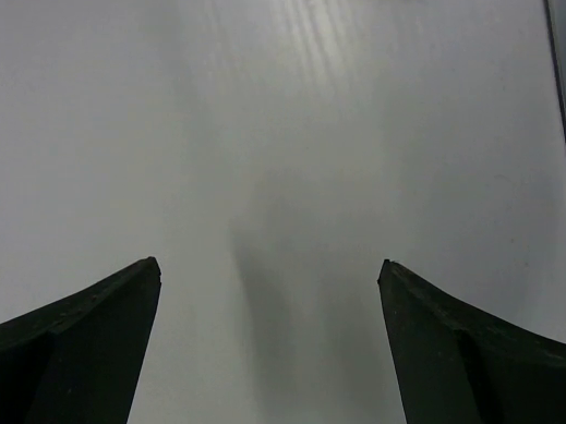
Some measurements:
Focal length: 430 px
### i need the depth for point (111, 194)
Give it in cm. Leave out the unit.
22.6

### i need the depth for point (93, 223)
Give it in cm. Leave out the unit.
23.4

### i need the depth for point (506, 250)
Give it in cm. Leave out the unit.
18.9

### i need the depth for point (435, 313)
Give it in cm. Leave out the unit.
9.6

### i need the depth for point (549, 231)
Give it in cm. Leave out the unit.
18.3

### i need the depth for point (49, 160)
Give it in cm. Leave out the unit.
22.9

